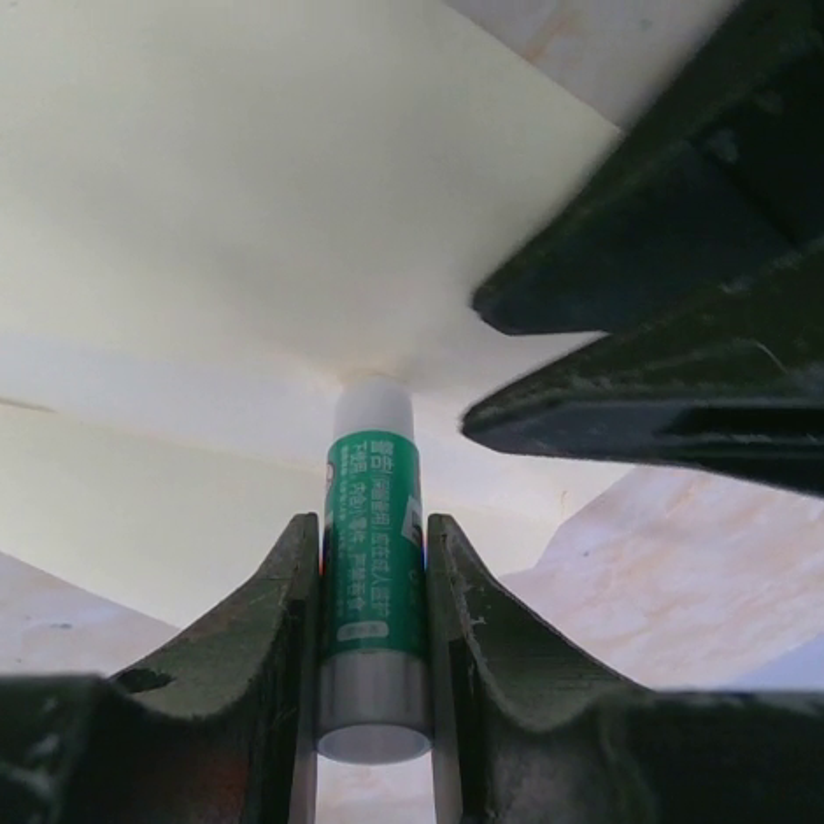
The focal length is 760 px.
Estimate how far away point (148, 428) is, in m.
0.175
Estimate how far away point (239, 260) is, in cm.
14.5
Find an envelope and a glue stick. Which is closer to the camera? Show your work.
Envelope: pixel (118, 218), depth: about 13.3 cm
Glue stick: pixel (376, 675), depth: about 9.3 cm
Depths: 9.3 < 13.3
Closer: glue stick
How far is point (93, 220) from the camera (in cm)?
13.2
